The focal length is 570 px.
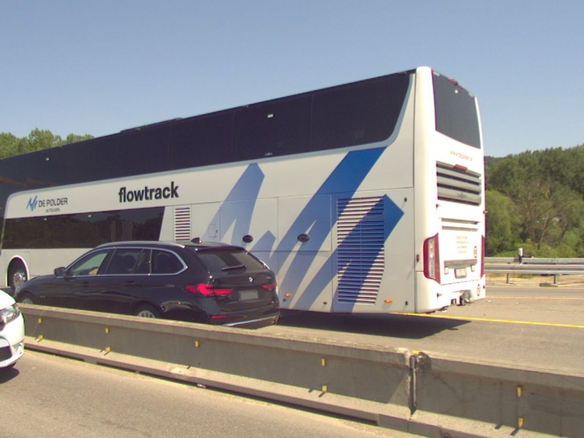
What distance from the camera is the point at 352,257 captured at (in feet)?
29.8

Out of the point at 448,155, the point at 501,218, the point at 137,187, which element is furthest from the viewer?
the point at 137,187

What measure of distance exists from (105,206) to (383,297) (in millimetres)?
6881

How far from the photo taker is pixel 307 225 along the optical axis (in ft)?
31.2

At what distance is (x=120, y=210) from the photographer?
483 inches

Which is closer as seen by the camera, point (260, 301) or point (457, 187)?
point (260, 301)

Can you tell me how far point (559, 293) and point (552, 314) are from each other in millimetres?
5656

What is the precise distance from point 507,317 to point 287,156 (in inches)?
198

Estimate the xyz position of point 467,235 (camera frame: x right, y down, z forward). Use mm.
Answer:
(2576, 241, 8847)

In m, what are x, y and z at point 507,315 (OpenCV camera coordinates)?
(4.09, 1.80, 11.49)

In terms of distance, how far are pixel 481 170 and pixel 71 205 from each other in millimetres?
9155

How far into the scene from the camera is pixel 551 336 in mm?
8822

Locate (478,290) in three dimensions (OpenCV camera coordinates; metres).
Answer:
(2.84, 1.07, 9.18)

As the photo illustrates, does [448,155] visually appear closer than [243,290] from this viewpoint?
No

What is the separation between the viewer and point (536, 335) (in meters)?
8.86

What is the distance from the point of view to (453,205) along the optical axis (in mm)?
8332

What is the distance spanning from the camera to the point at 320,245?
9364 mm

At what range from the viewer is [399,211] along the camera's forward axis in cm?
864

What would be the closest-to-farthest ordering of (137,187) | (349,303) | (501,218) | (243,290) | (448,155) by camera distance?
(243,290) < (448,155) < (349,303) < (501,218) < (137,187)

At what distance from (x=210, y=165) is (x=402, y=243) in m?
4.02

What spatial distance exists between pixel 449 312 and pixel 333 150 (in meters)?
2.92

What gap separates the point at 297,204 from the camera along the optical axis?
961 cm
